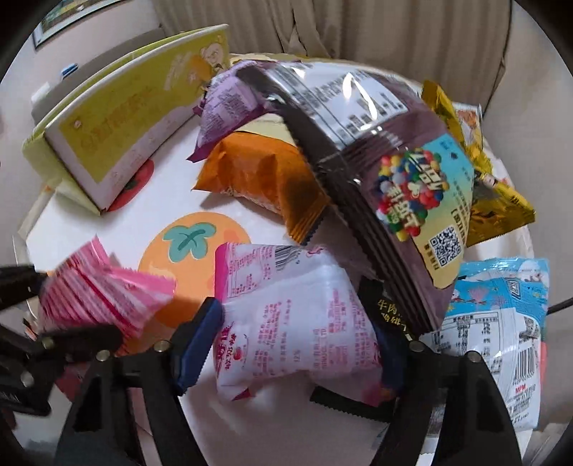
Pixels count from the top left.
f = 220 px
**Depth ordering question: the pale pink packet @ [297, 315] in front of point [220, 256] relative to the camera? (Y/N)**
Y.

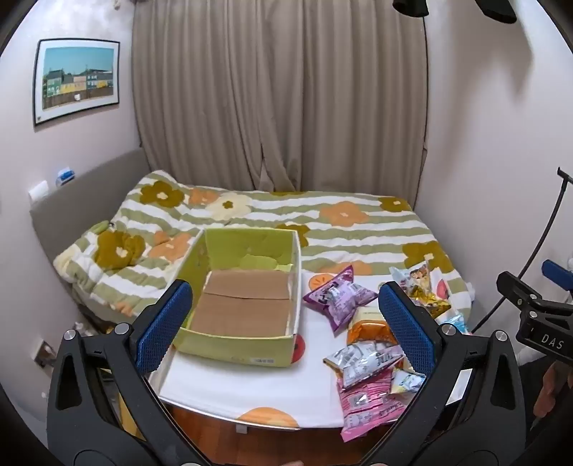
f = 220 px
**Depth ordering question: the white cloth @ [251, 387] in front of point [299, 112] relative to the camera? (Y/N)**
Y.

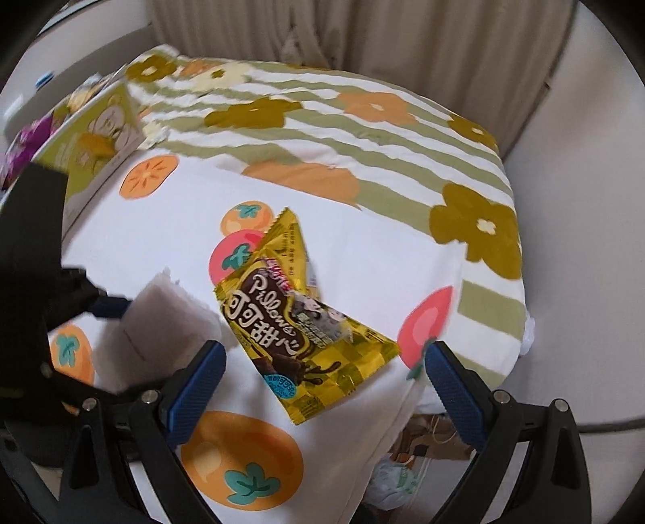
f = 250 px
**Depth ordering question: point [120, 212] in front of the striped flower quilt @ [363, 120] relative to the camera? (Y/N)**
Y.

